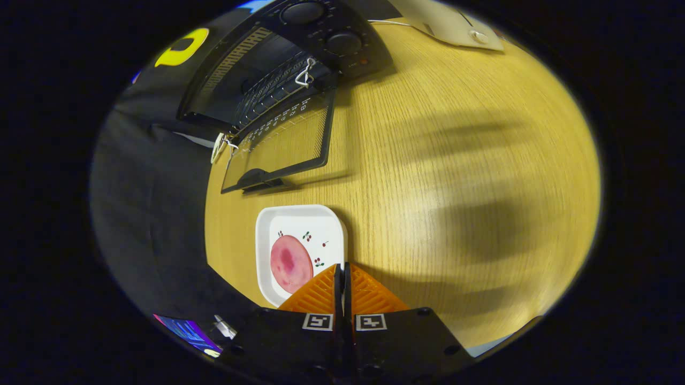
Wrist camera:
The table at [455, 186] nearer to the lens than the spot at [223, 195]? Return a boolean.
true
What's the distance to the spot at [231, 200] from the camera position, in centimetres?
About 34.1 centimetres.
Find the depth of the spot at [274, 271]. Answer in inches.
Approximately 7.9 inches.
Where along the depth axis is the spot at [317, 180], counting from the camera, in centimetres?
Roughly 19.8 centimetres from the viewpoint.
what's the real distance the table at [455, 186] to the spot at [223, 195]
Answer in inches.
About 19.1 inches, straight-line.
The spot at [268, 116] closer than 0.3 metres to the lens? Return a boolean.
true
